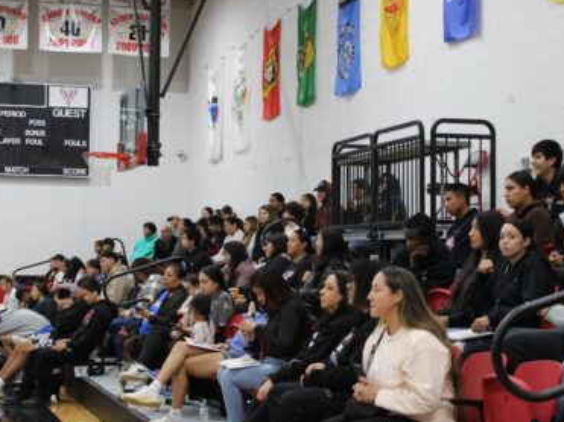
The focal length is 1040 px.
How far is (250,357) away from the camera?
247 inches

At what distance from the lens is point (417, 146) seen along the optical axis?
8.16m

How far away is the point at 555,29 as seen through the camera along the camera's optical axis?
24.7 ft

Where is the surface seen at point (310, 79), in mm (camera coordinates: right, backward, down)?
(346, -12487, -1577)

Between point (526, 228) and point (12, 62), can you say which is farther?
point (12, 62)

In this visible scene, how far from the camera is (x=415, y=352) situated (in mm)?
4124

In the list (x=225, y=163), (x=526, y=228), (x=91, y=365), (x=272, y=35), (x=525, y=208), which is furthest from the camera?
(x=225, y=163)

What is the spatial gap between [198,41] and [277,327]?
13.0 m

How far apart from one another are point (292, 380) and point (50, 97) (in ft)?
44.5

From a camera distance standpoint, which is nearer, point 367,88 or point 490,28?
point 490,28

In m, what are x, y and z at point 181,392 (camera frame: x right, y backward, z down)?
(-0.67, -6.93, 1.20)

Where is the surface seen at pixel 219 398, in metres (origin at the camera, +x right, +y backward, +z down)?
(-0.44, -7.45, 1.34)

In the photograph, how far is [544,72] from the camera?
766 centimetres

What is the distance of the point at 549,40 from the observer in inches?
299

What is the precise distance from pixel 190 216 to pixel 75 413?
938 centimetres

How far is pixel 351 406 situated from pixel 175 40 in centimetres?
1574

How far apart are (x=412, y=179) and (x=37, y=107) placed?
1111cm

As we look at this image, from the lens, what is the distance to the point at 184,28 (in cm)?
1921

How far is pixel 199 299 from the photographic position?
25.0 ft

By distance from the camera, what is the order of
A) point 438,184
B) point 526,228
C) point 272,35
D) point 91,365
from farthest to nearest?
point 272,35 > point 91,365 > point 438,184 > point 526,228

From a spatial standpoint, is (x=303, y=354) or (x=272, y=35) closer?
(x=303, y=354)

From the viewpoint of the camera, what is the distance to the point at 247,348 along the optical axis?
6852 millimetres

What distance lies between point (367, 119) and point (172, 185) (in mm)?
8744
